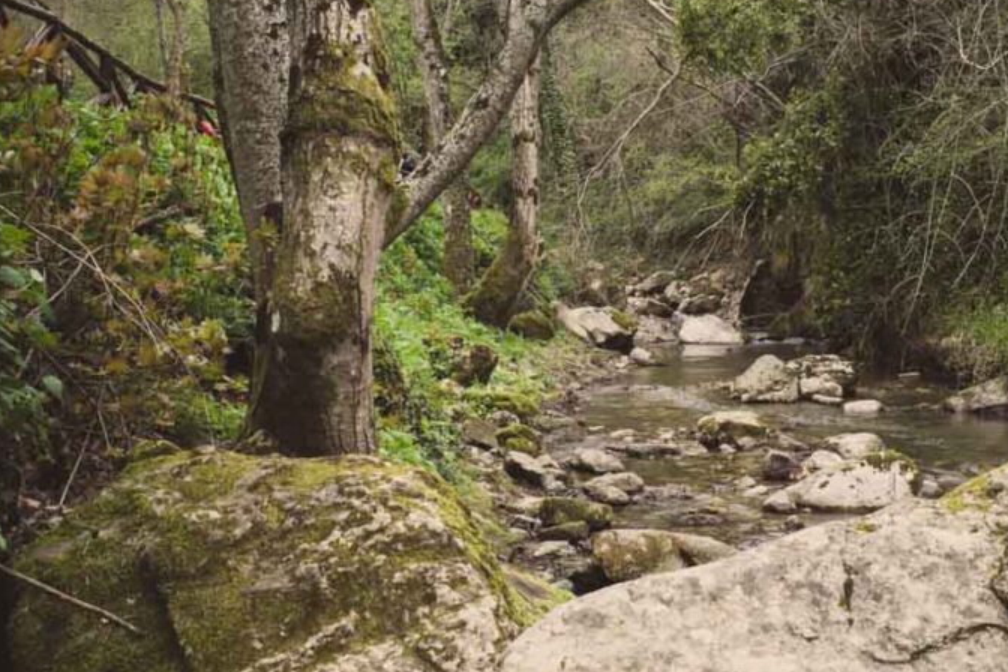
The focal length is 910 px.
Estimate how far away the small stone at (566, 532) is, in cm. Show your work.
Opposite edges: (536, 535), (590, 530)
Real size: about 35.3 cm
Apparent size = sqrt((590 - 536)^2 + (535 - 530)^2) = 54 px
Depth = focal length * real size / apparent size = 910 * 35.3 / 54 = 594.9 cm
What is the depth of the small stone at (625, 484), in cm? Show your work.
Opposite edges: (602, 475), (641, 492)
Real size: about 34.5 cm
Apparent size = sqrt((641 - 602)^2 + (492 - 475)^2) = 43 px
Depth = focal length * real size / apparent size = 910 * 34.5 / 43 = 730.1 cm
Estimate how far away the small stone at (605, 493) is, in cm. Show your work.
Opposite edges: (584, 482), (632, 500)
Real size: about 39.8 cm
Apparent size = sqrt((632 - 584)^2 + (500 - 482)^2) = 51 px
Depth = focal length * real size / apparent size = 910 * 39.8 / 51 = 710.2 cm
